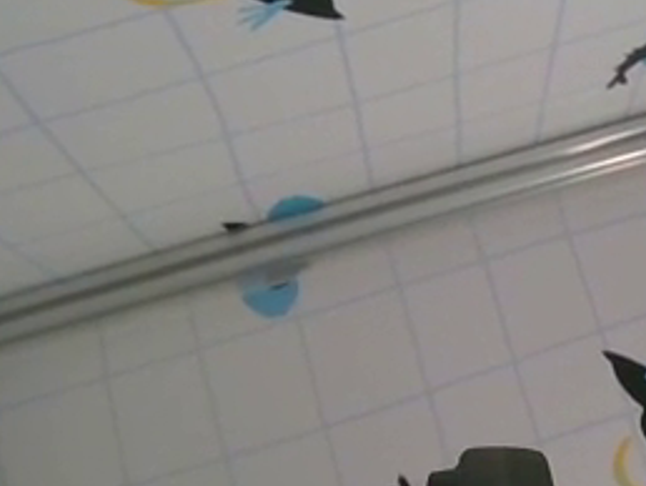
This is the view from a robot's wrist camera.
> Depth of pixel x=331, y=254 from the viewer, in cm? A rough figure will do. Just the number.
84
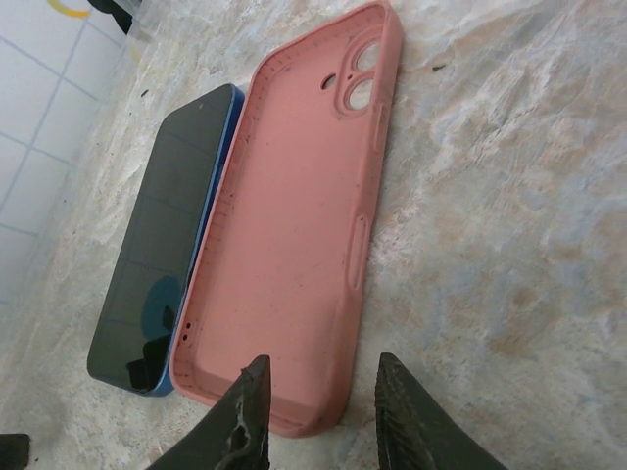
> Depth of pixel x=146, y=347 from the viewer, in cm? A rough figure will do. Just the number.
16
